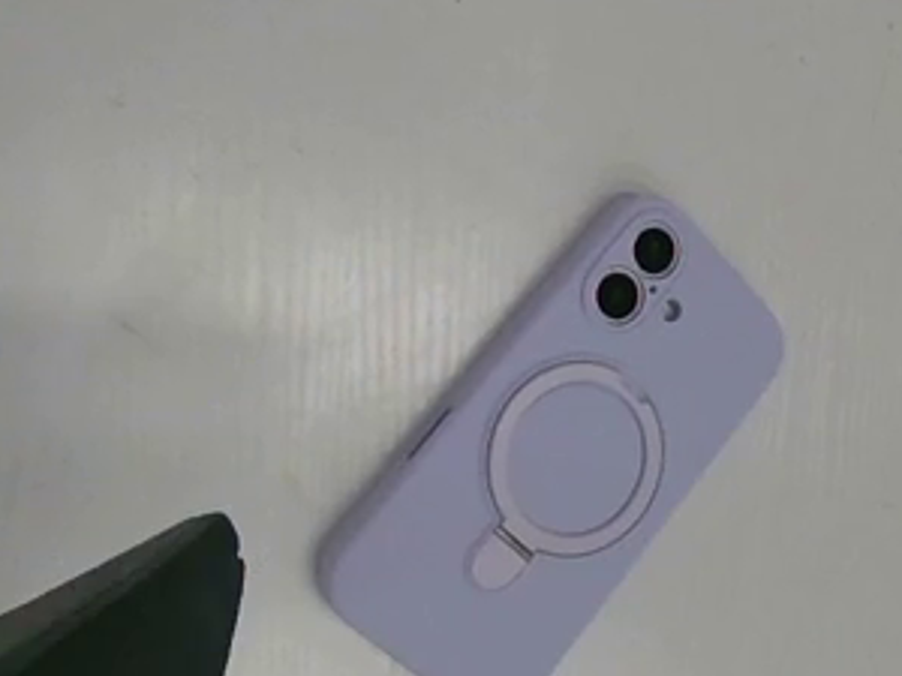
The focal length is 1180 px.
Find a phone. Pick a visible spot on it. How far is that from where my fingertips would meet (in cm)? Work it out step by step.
Where the fingertips would meet: pixel (586, 542), depth ≈ 14.9 cm
Phone: pixel (503, 524), depth ≈ 33.0 cm
Ahead = object depth - fingertip depth = 33.0 - 14.9 = 18.1 cm
Right of the fingertips ≈ -2.5 cm
Down from the fingertips ≈ 1.6 cm
Straight-line distance = √(ahead² + right² + down²) = √(18.1² + (-2.5)² + 1.6²) = 18.3 cm
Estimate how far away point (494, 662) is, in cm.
33.7
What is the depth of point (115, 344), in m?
0.28
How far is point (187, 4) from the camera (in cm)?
28.4
